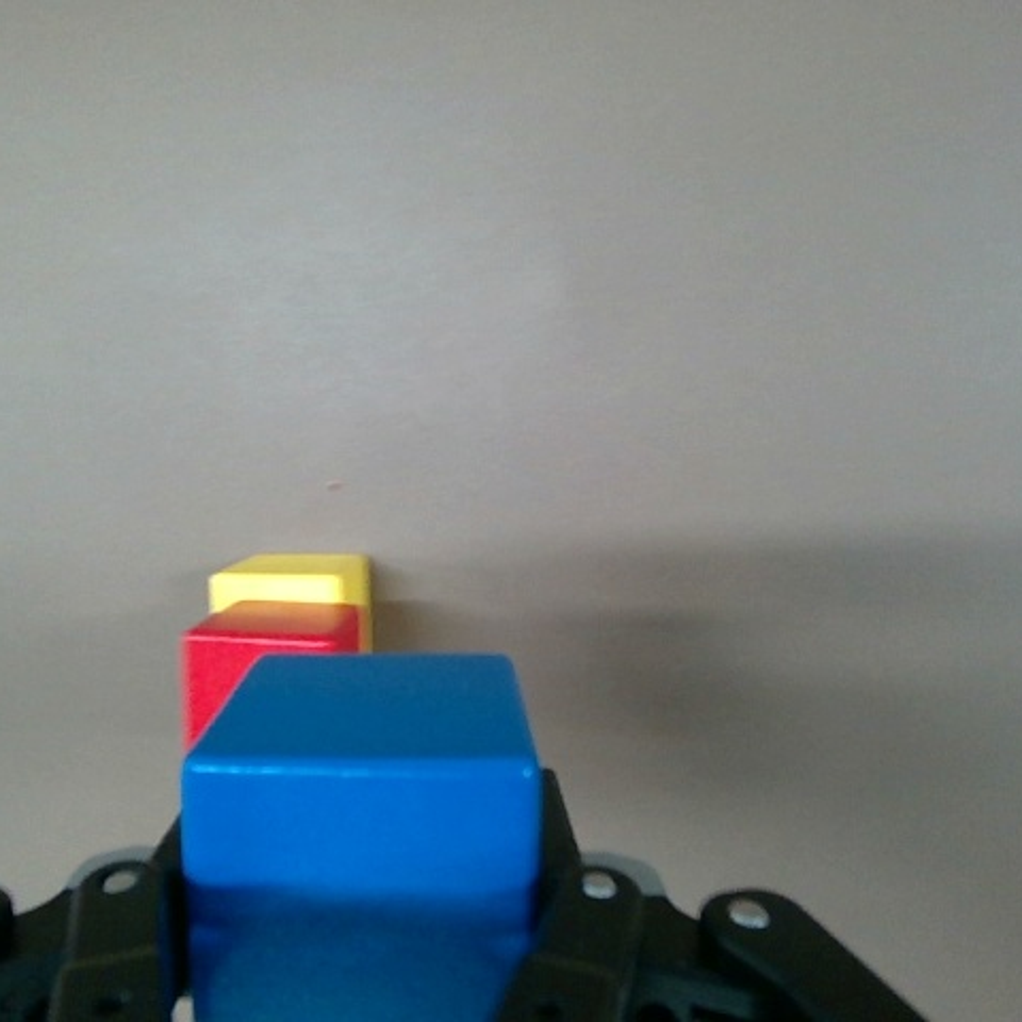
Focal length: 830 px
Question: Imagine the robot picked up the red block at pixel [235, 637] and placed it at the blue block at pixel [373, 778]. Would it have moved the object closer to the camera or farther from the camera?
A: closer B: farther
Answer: A: closer

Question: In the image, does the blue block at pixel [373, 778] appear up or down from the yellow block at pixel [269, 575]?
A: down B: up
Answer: A: down

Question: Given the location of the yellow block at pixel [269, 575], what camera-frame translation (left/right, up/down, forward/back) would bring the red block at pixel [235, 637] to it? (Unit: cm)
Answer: right: 0.1 cm, up: 1.6 cm, forward: 4.7 cm

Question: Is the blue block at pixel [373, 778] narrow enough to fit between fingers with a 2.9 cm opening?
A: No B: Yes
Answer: A: No

